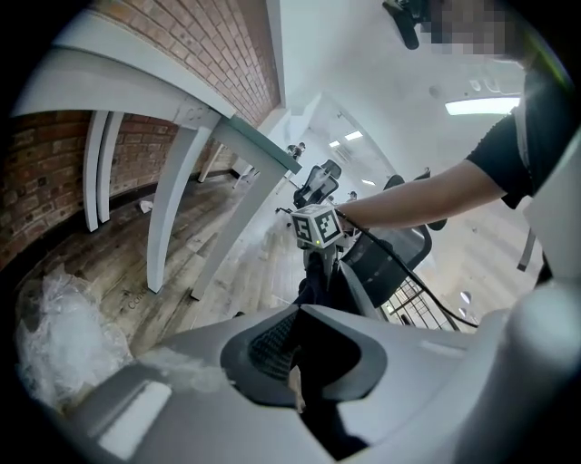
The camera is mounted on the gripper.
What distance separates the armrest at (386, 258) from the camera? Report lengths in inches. 21.5 in
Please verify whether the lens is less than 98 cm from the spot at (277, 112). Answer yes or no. No
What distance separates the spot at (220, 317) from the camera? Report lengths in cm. 59.8 cm
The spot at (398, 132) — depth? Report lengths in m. 1.856 m
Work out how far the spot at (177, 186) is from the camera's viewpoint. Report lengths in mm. 255 mm
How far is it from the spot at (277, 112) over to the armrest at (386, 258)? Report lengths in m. 2.441 m
